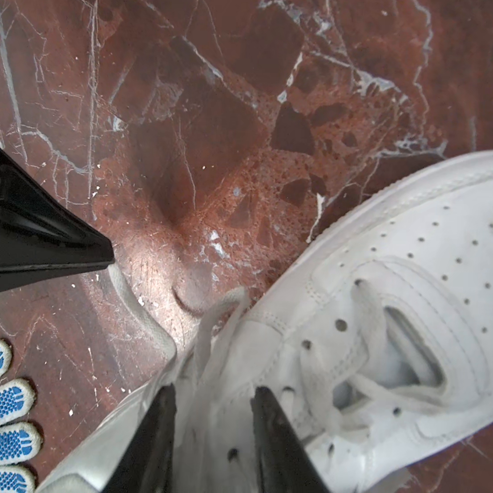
### Suppose each object is pasted where the other one was. Is the shoe located at x=451, y=291 now to the left or right of the blue-dotted glove located at x=6, y=445?
left

### Is nudging the shoe located at x=451, y=291 to the left in the camera frame the way to close the gap between it and the gripper?
yes

### A robot reported the shoe located at x=451, y=291 as the less distant object compared with the blue-dotted glove located at x=6, y=445. Was that report accurate?
yes

### Is the claim 'the shoe located at x=451, y=291 is nearer the camera than the blue-dotted glove located at x=6, y=445' true?
yes

